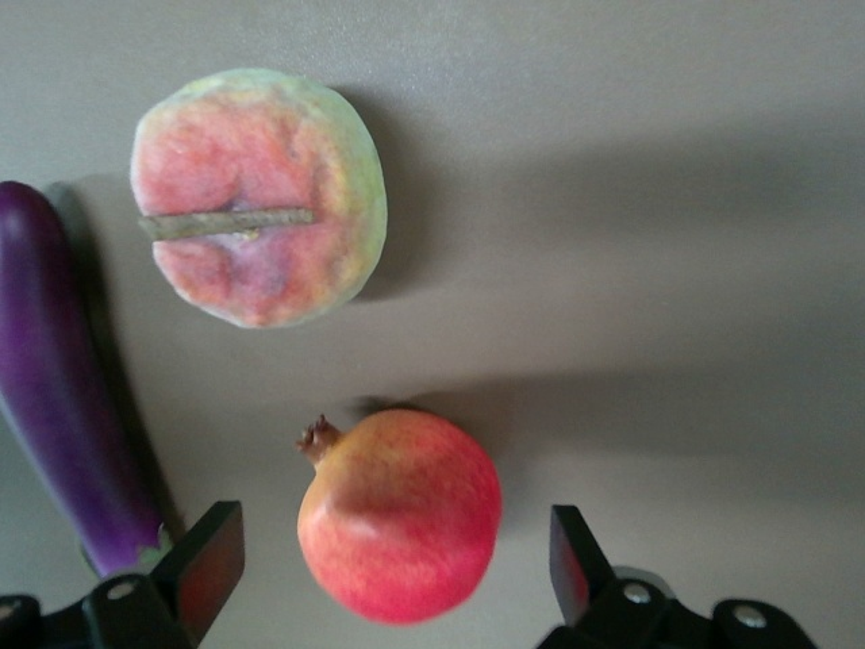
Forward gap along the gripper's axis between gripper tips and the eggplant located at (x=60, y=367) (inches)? 2.9 in
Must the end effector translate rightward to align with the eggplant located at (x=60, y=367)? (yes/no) No
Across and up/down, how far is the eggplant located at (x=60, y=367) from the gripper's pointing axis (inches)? Left by 6.2 in and up by 1.3 in
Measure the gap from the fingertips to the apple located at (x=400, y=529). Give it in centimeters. 0.7 cm
